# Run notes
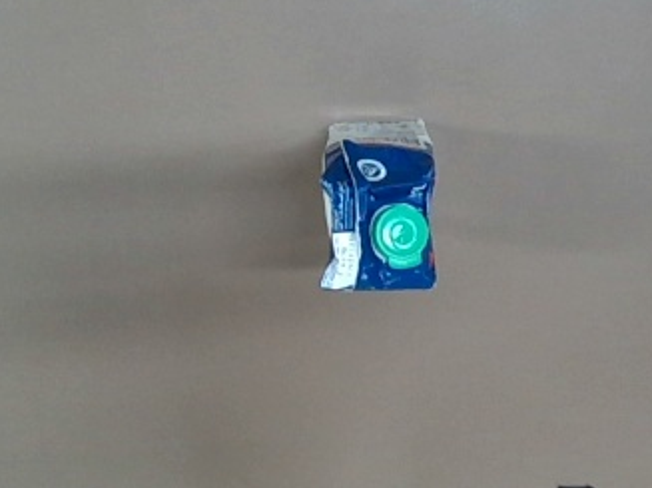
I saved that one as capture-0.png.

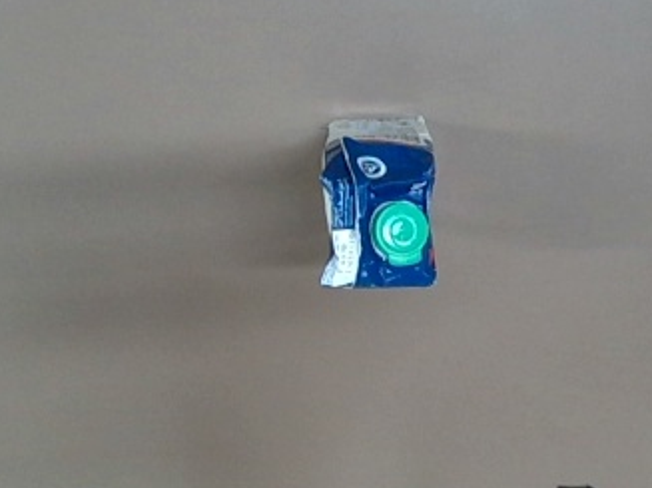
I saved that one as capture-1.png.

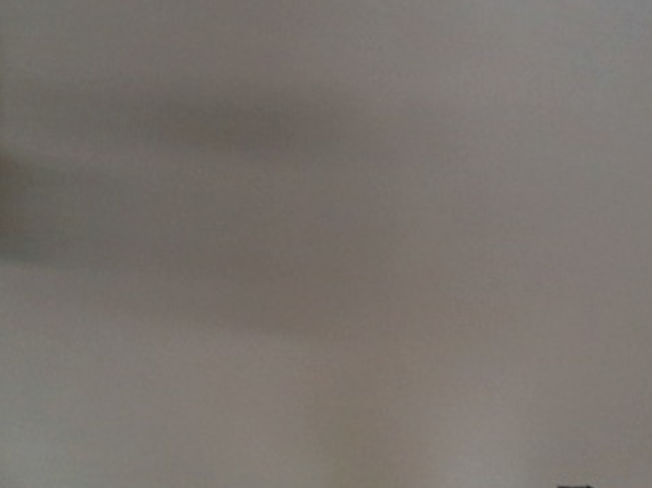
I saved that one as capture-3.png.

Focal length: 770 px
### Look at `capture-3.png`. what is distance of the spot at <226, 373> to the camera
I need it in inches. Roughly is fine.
26

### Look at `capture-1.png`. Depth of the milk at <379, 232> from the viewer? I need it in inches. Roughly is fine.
17

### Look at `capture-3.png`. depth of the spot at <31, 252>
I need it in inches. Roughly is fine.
25

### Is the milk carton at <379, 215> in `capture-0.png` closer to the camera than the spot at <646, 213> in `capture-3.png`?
yes

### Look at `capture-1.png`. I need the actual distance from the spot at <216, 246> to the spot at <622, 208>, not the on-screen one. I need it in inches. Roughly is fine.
13

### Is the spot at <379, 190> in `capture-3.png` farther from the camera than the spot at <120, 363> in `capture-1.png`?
no

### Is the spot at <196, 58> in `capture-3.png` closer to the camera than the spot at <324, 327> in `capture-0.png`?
yes

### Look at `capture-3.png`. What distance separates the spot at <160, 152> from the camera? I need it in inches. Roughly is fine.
23

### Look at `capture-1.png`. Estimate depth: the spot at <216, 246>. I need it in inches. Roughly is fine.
25

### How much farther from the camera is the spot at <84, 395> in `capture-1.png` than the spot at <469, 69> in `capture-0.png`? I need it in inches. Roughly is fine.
4

